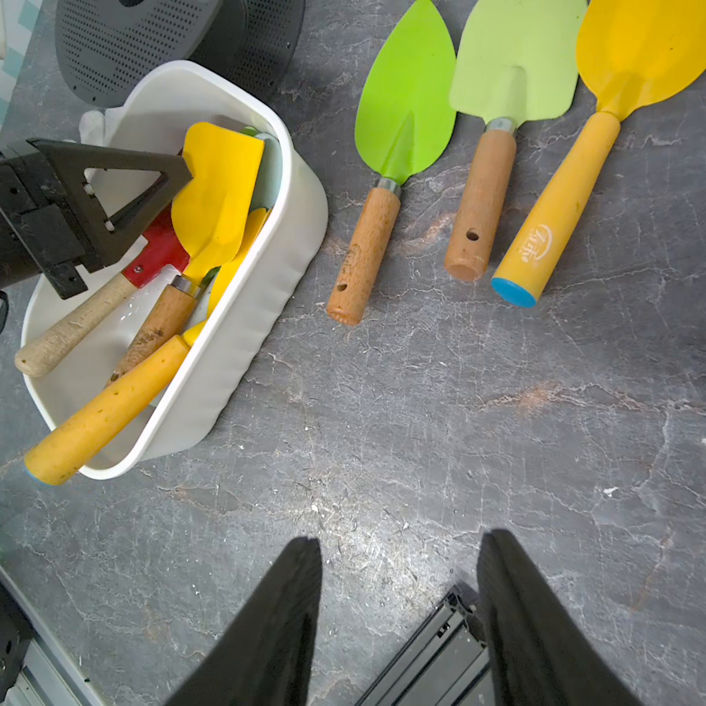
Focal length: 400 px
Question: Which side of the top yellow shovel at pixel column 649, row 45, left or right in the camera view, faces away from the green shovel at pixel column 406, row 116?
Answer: right

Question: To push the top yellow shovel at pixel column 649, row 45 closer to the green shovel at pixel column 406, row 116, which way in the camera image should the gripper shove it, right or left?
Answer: left

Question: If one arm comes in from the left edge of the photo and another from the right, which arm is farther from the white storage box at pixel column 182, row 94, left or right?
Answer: right

